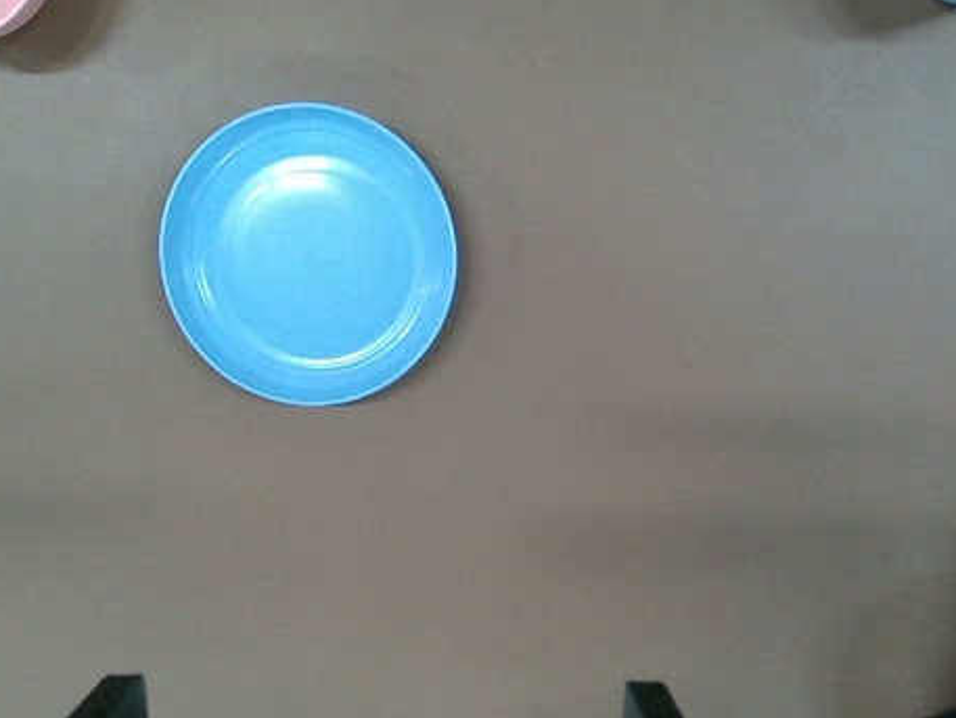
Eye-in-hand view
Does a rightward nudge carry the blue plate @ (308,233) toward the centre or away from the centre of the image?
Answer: toward the centre
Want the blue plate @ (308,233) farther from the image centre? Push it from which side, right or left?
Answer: right
